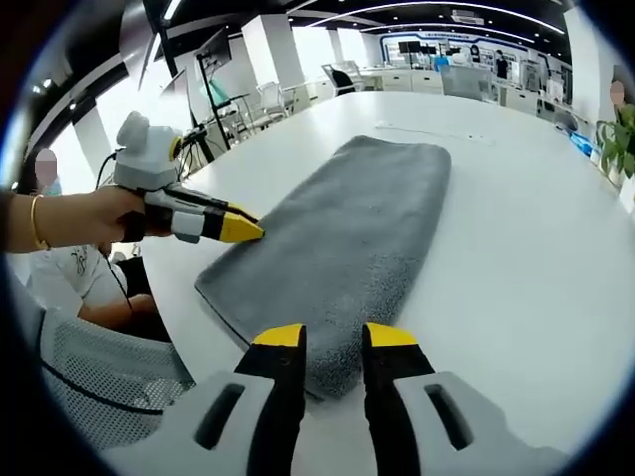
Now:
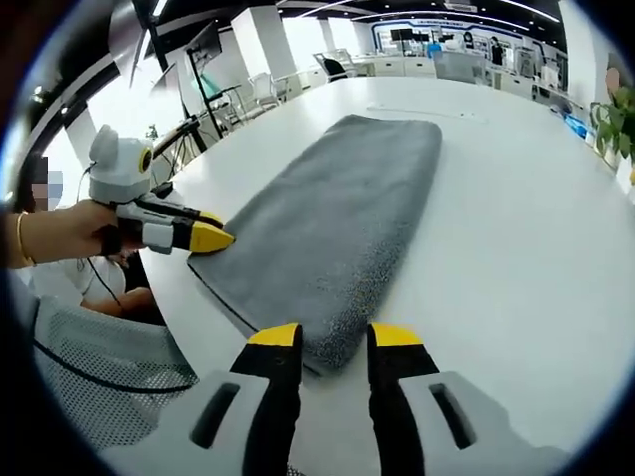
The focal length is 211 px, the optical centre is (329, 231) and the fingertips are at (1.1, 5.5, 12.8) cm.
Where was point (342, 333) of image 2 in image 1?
[349, 365]
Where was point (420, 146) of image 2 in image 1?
[430, 173]
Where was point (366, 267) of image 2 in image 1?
[374, 302]
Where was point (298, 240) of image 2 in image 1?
[306, 269]
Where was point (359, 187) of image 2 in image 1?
[370, 214]
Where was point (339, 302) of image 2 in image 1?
[346, 336]
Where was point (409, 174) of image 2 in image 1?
[419, 203]
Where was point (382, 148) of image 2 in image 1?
[392, 173]
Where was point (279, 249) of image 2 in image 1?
[287, 277]
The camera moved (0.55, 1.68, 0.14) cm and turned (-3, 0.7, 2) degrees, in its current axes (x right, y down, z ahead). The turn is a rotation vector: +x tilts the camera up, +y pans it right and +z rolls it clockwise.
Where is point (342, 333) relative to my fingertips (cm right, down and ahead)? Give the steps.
In image 1: (349, 365)
Lens distortion: too large to triangulate
Depth by eye: about 12.5 cm
Right of the camera: about 0.8 cm
Down from the camera: about 6.6 cm
From the fingertips = (right, down, depth) - fingertips = (0.8, 6.6, 12.5) - (1.1, 5.5, 12.8) = (-0.3, 1.1, -0.3) cm
Between the fingers? maybe
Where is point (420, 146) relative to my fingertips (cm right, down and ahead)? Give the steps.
In image 1: (430, 173)
Lens distortion: too large to triangulate
Depth by eye: about 24.8 cm
Right of the camera: about 12.2 cm
Down from the camera: about -11.4 cm
From the fingertips = (right, down, depth) - fingertips = (12.2, -11.4, 24.8) - (1.1, 5.5, 12.8) = (11.1, -16.9, 12.0) cm
Between the fingers? no
